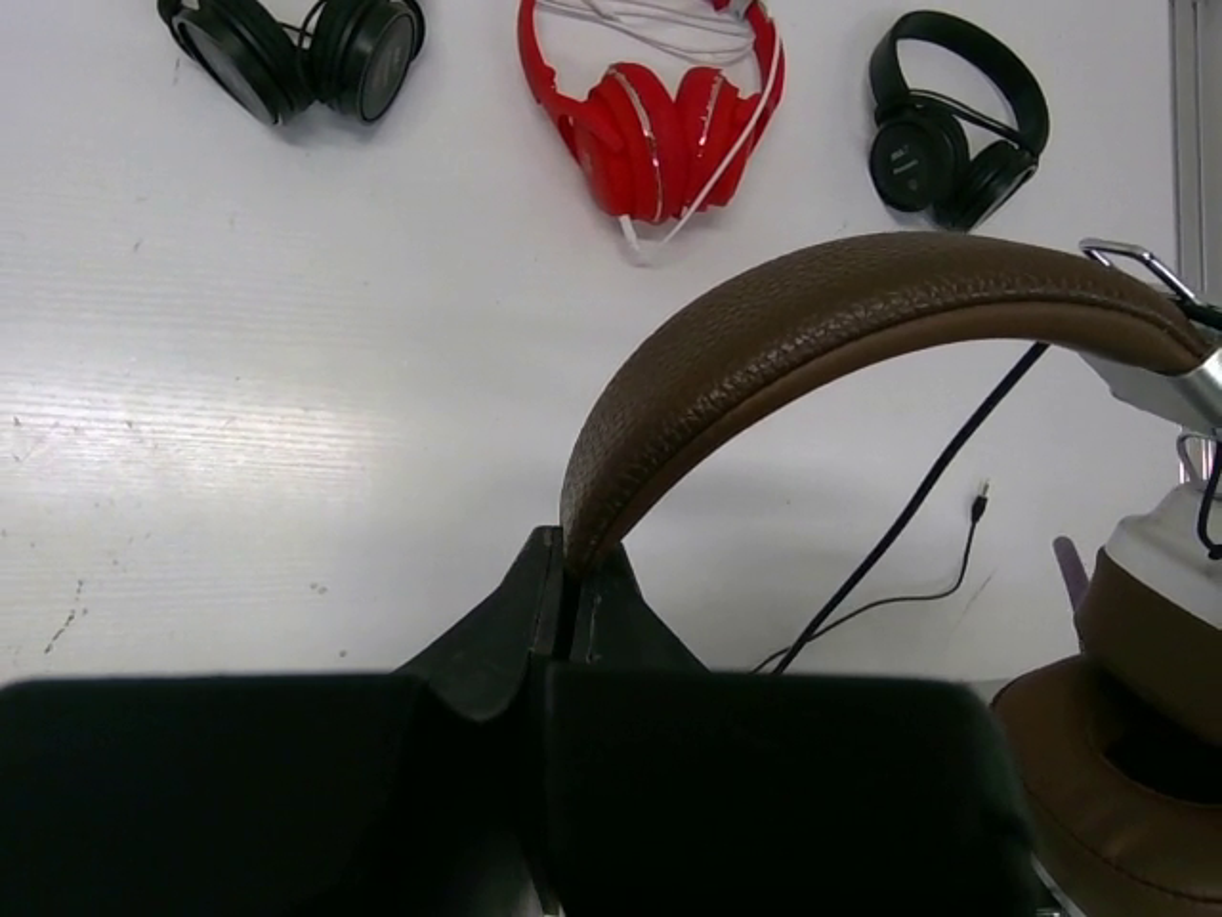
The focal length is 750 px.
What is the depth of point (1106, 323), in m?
0.103
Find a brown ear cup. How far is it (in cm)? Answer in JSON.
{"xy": [1121, 788], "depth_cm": 15.2}
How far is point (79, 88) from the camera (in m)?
0.398
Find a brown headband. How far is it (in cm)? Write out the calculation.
Pixel: (821, 314)
Endpoints: (574, 451), (1115, 271)
Apparent size = √((1115 − 574)² + (451 − 271)²) = 570 px
Physical size ≈ 8.2 cm
Depth = focal length × physical size ÷ apparent size = 750 × 8.2 ÷ 570 = 10.8 cm
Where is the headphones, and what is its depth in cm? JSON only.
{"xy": [923, 167], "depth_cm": 52.0}
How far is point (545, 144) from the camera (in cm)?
48.0
